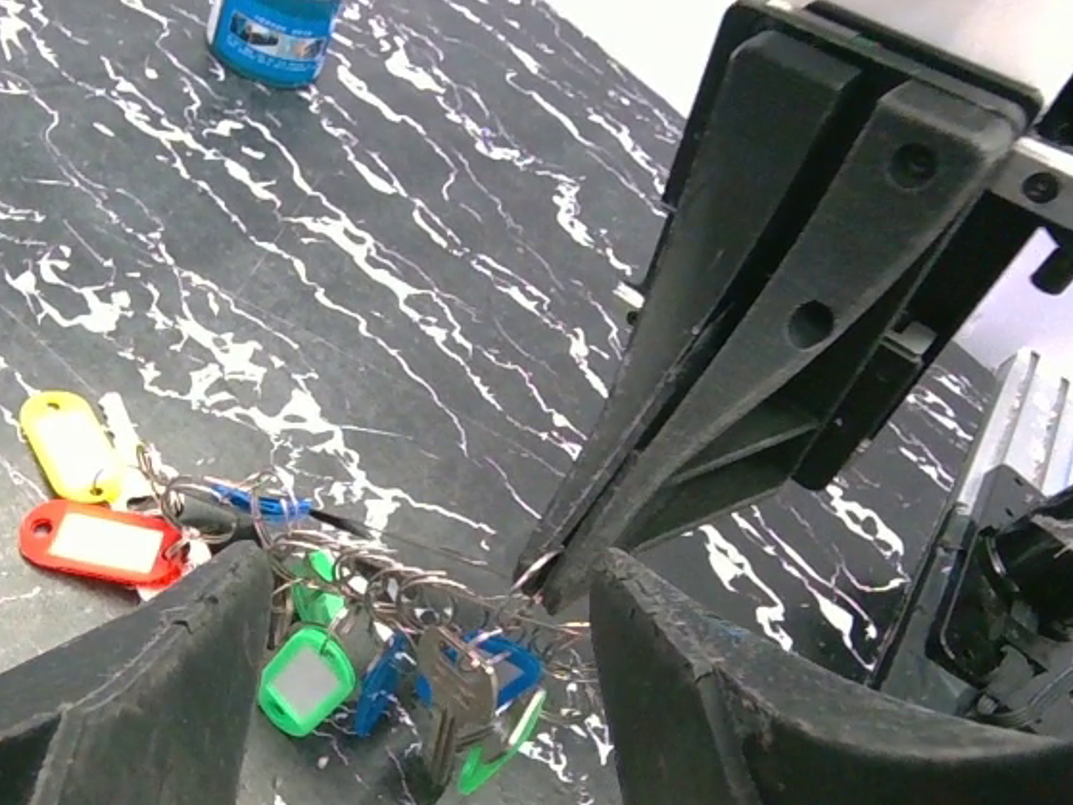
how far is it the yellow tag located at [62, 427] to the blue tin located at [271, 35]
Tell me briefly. Straight line: 26.3 centimetres.
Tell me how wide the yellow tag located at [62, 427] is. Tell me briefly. My estimate is 2.2 centimetres.
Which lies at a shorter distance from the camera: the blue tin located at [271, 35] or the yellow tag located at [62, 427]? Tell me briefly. That would be the yellow tag.
